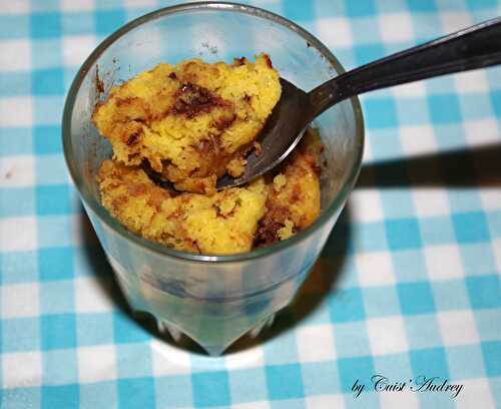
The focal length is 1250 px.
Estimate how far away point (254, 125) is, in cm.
35.0
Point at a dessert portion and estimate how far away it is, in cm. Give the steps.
Pixel: (200, 152)
Opposite edges: (98, 104), (315, 217)
Apparent size = √((315 − 98)² + (217 − 104)²) = 245 px
Physical size ≈ 6.8 cm
Depth = focal length × physical size / apparent size = 1250 × 6.8 / 245 = 34.7 cm
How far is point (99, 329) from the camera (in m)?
0.386
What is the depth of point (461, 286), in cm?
40.0
